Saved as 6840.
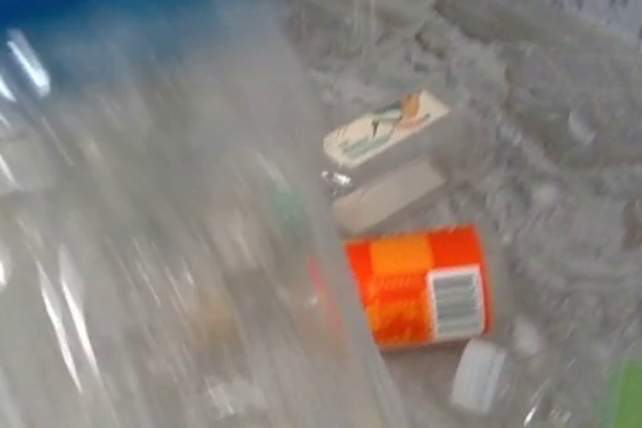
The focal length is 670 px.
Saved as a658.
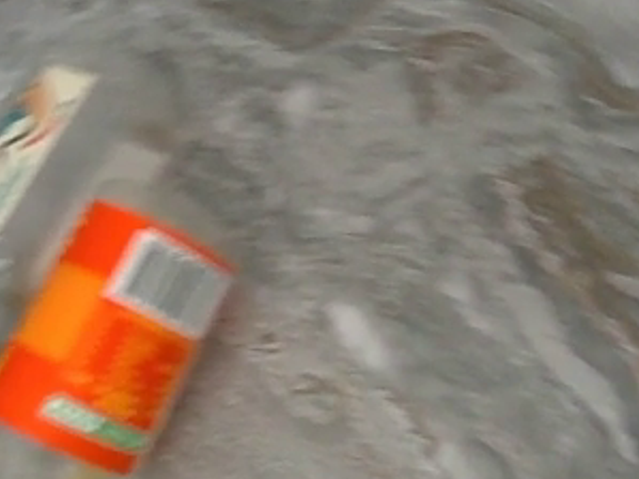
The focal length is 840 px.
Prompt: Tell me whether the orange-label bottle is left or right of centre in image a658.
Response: left

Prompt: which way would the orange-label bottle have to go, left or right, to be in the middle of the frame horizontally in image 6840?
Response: left

